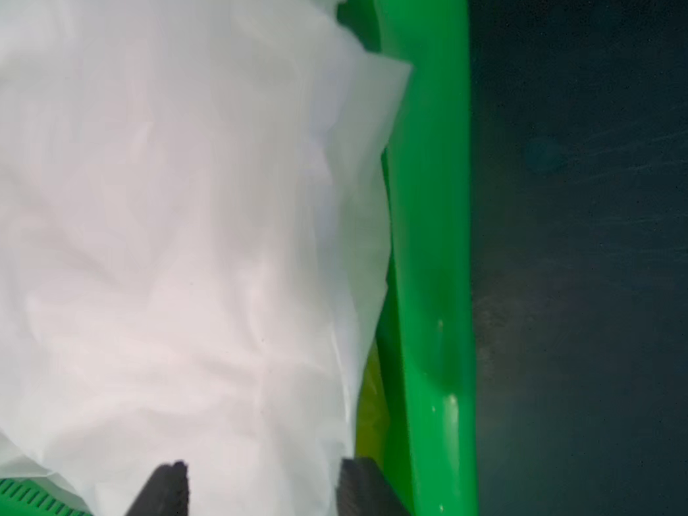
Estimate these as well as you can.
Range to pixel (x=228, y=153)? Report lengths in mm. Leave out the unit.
110
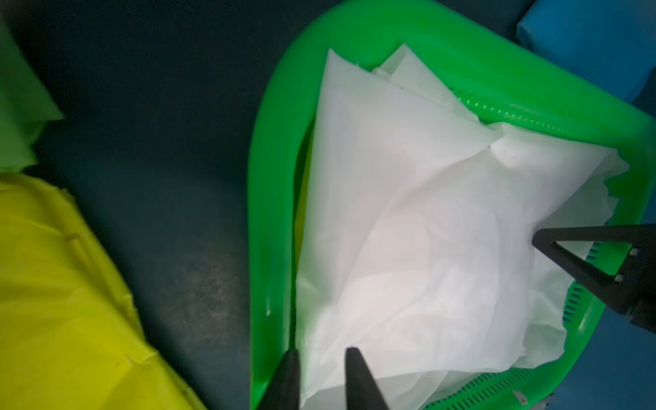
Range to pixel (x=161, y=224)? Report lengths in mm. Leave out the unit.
152
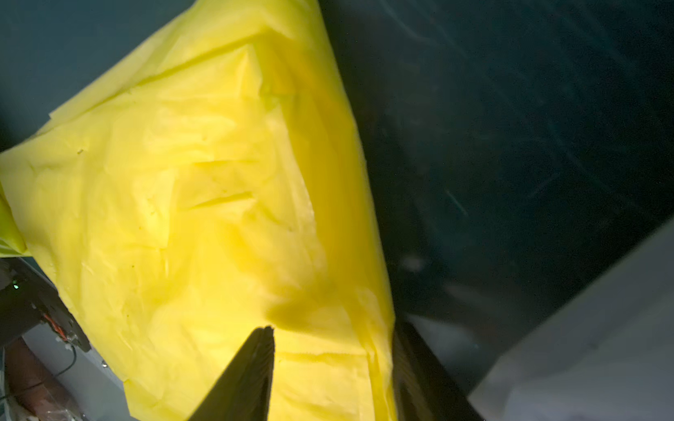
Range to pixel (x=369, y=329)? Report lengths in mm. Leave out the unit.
89
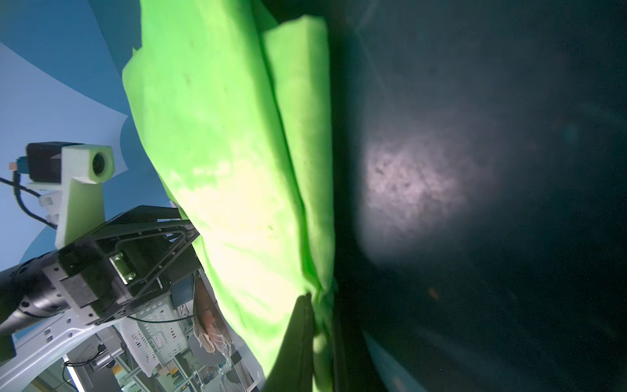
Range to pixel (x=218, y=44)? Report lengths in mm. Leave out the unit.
63
